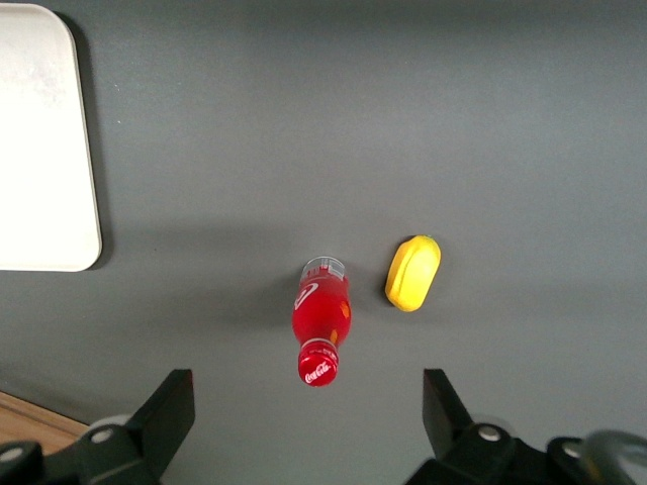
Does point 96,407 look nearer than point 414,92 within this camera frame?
No

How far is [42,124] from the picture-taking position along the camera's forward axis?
389 mm

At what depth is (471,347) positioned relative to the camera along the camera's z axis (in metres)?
0.459

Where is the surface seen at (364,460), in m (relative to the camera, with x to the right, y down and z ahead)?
(0.047, 0.279, 0.496)

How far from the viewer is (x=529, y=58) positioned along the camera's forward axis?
1.244 feet

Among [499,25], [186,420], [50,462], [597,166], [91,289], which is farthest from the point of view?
[91,289]

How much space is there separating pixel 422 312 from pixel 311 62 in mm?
293

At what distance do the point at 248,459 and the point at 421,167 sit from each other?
41.7 centimetres

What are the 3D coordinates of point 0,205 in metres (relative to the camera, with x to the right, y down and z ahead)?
(-0.347, -0.040, 0.409)

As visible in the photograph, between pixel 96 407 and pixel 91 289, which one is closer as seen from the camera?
pixel 91 289

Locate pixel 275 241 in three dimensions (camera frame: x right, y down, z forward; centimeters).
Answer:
(-5.7, -0.1, 42.4)

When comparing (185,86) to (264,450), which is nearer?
(185,86)

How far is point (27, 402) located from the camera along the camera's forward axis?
47.2cm

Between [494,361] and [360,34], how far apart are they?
0.392 metres

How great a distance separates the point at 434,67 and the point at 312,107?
12.5 cm

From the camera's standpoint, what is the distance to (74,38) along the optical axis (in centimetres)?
37.1

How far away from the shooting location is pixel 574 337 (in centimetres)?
45.7

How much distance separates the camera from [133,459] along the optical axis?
0.081 meters

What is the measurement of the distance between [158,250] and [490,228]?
1.194 ft

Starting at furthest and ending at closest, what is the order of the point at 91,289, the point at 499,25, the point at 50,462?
1. the point at 91,289
2. the point at 499,25
3. the point at 50,462

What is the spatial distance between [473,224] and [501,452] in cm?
36.0

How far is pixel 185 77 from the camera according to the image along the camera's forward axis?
0.381 m

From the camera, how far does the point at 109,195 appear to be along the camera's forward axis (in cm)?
41.0
